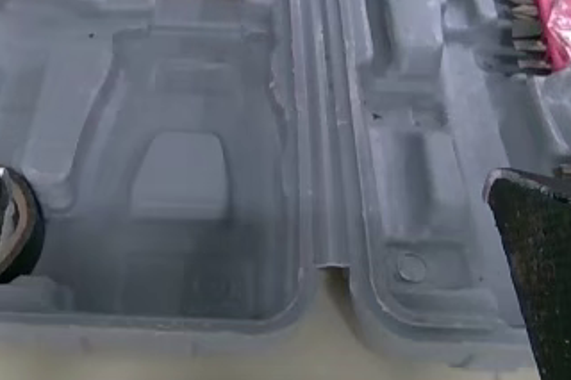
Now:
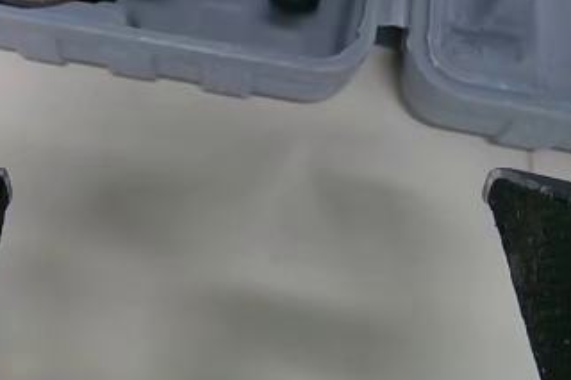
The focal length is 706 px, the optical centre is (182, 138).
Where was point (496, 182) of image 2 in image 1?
on the gripper
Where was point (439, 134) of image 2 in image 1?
[400, 372]
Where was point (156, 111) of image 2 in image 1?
out of view
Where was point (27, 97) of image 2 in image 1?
out of view
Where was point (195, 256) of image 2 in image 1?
out of view
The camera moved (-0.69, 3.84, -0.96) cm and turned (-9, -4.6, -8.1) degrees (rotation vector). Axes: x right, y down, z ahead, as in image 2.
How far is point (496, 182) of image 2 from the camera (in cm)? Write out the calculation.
Same point in image 1: it moves with the camera, so can't triangulate
Depth by eye ≈ 9.9 cm
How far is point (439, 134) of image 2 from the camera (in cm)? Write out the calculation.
Same point in image 1: (400, 372)
Lens distortion: small
Without the rotation = (400, 372) rotated by (9, 4.6, 8.1) degrees = (426, 290)
Parallax in y = 290 - 134 = 156 px
Pixels from centre = 290 - 138 = 152 px
Depth = (focal length × move down - pixels from centre × move ahead) / parallax = (706 × 3.84 - 152 × (-0.96)) / 156 = (2711.04 - (-145.92)) / 156 = 2856.96 / 156 = 18.3 cm
